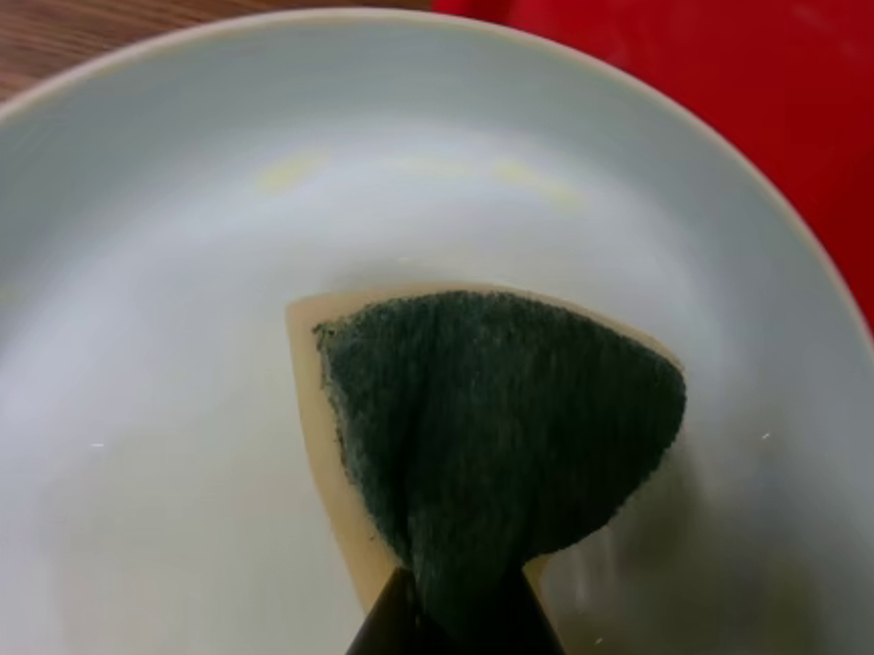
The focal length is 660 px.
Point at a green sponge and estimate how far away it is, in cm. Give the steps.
Position in the image: (507, 406)
Edges: (437, 295), (579, 538)
Size in pixels = √((579 − 437)² + (538 − 295)²) = 281 px
True size ≈ 4.6 cm
Distance = focal length × true size ÷ size in pixels = 660 × 4.6 ÷ 281 = 10.8 cm
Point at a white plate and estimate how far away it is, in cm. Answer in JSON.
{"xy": [278, 159], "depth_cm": 12.0}
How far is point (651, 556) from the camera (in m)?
0.129
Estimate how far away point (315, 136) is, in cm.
12.0
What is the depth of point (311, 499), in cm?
12.2
